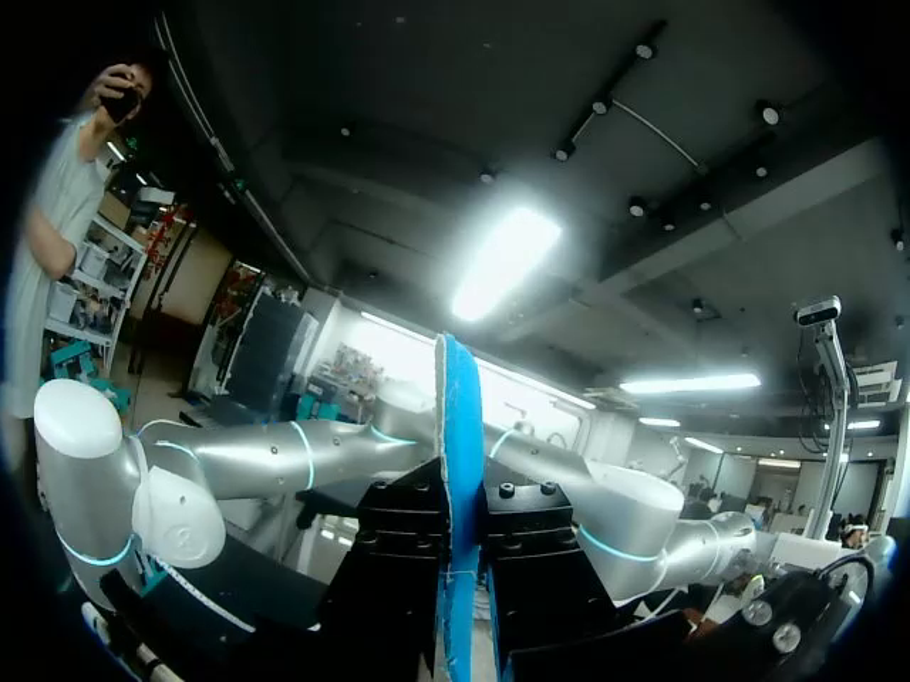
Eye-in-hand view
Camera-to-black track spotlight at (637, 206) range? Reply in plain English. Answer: The z-distance from the camera to the black track spotlight at (637, 206) is 1959 millimeters.
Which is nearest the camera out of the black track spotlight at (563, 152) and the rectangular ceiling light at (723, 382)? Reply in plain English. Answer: Depth-wise, of the black track spotlight at (563, 152) and the rectangular ceiling light at (723, 382), the nearer is the black track spotlight.
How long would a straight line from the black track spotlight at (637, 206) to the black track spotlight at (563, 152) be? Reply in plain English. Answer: The distance of the black track spotlight at (637, 206) from the black track spotlight at (563, 152) is about 801 millimeters.
